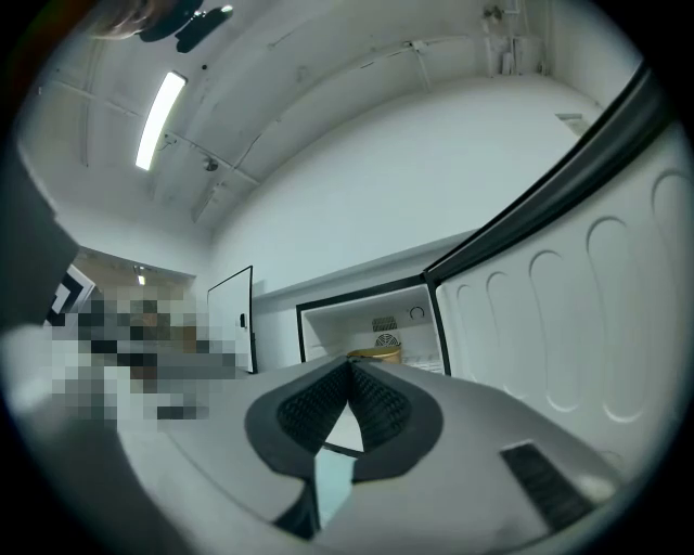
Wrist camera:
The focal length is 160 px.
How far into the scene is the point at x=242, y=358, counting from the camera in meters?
1.150 metres
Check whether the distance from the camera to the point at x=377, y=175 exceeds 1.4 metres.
no
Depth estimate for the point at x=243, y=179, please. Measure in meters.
1.869 metres
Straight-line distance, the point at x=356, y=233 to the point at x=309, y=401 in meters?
1.007 metres
